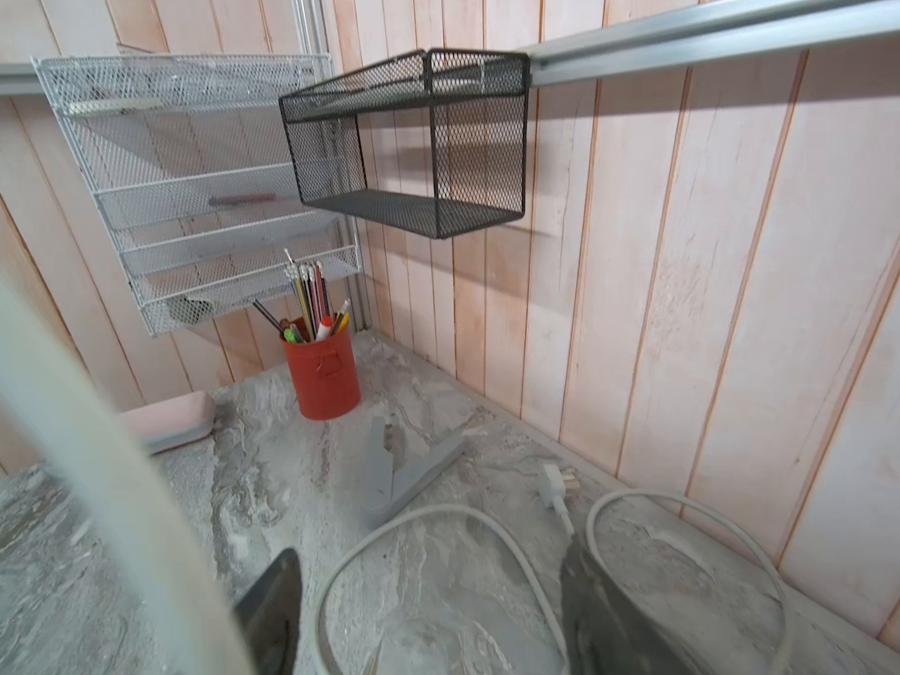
I need to center on the white plug seen at x=557, y=482. Shift left or right?
(1) right
(2) left
1
How far away along the pointing direction is the white plug seen at x=557, y=482 from the gripper fingertips?
(1) 14.4 in
(2) 9.4 in
2
